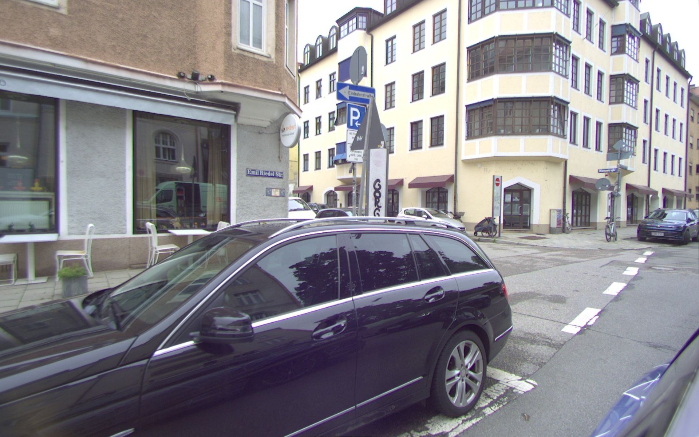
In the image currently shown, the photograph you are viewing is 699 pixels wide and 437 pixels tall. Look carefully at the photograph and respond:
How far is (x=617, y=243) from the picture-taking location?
15908mm

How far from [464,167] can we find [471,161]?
573mm

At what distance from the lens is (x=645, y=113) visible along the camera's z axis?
28773 millimetres

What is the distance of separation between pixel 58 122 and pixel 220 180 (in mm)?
3300

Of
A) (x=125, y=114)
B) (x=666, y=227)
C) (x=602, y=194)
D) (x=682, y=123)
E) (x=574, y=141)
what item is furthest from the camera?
(x=682, y=123)

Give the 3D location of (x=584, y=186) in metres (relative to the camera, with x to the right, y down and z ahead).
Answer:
(15.43, -1.73, 23.31)

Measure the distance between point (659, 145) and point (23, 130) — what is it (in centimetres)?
4199

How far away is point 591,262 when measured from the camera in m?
10.3

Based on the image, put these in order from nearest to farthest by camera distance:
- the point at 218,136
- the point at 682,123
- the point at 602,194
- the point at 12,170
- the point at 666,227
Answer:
1. the point at 218,136
2. the point at 12,170
3. the point at 666,227
4. the point at 602,194
5. the point at 682,123

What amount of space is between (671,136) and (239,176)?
4110 cm

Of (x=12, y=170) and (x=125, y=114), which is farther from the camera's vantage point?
(x=12, y=170)

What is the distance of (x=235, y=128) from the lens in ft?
28.0

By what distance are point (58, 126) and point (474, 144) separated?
1866cm

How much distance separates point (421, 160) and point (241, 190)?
17228 mm

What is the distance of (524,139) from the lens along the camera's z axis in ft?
62.4

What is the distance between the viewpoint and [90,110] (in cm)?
681

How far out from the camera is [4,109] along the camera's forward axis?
8422mm

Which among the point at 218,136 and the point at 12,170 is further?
the point at 12,170

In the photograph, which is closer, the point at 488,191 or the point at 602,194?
the point at 488,191

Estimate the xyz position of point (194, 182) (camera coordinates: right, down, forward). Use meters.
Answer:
(-5.52, -1.13, 13.25)

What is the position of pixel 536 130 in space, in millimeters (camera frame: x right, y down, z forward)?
(10101, -4223, 19007)

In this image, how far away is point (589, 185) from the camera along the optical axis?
20.8 metres

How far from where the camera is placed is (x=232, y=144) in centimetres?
854
